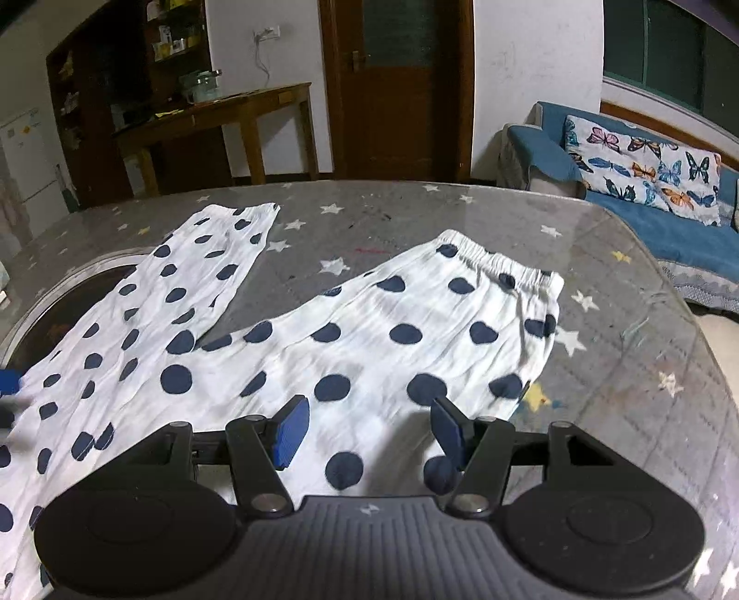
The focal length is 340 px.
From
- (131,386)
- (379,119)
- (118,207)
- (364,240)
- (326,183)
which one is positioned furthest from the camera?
(379,119)

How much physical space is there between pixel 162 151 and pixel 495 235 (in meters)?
2.98

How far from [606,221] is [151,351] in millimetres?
501

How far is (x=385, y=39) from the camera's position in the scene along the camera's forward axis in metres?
1.64

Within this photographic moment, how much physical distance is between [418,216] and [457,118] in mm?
1846

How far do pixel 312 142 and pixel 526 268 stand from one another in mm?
2141

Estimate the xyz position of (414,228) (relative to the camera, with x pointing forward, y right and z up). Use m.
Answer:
(0.334, 0.044, 0.090)

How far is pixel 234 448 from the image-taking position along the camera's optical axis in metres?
0.08

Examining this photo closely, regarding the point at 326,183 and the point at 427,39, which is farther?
the point at 427,39

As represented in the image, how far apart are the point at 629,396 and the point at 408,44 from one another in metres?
2.31

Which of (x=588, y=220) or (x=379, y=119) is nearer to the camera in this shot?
(x=588, y=220)

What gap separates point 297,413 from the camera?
0.12 metres

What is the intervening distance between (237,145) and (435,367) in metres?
2.52

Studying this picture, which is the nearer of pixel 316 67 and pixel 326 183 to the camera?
pixel 326 183

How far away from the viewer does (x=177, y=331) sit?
224mm

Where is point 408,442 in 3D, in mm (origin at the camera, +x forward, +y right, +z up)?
(158, 19, -60)

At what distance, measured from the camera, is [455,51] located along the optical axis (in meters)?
1.59

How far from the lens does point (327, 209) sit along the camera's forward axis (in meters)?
0.38

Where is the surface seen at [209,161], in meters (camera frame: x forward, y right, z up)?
(2.238, -1.232, 1.215)

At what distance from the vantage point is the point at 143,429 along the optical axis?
158 mm

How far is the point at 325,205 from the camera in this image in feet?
1.29

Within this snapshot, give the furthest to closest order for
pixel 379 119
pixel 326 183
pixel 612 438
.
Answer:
1. pixel 379 119
2. pixel 326 183
3. pixel 612 438

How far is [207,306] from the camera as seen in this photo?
251mm
